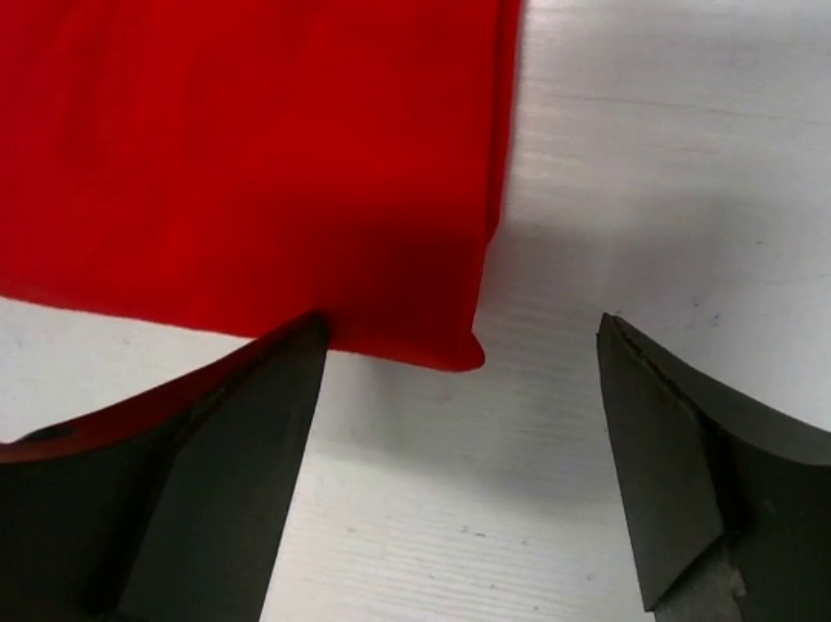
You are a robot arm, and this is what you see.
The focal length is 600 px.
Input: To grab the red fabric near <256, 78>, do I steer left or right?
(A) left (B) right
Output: (A) left
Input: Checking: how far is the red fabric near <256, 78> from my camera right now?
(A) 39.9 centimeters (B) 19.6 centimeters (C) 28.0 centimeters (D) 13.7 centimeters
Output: (D) 13.7 centimeters
